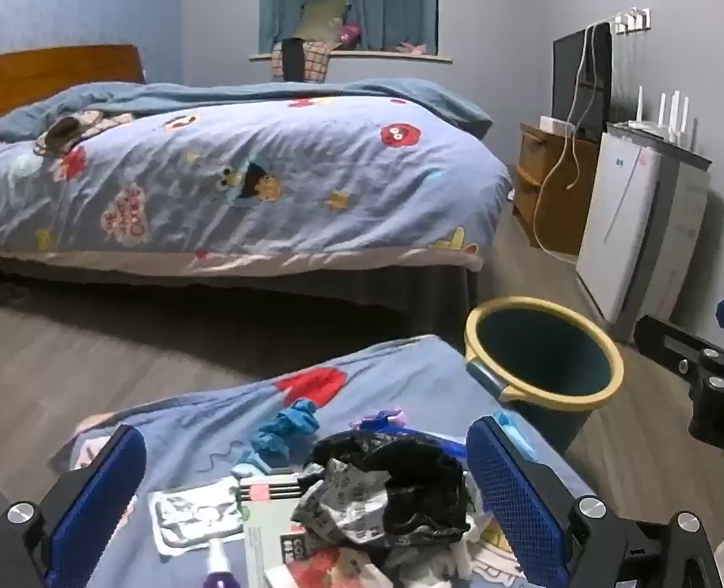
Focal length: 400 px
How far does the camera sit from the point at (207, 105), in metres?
roughly 0.965 metres
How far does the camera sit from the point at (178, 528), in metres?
roughly 0.289 metres
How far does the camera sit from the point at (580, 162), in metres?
roughly 1.384 metres
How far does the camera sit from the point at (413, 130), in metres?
roughly 0.719 metres
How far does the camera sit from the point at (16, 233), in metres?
roughly 0.899 metres
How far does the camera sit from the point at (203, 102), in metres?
roughly 1.014 metres
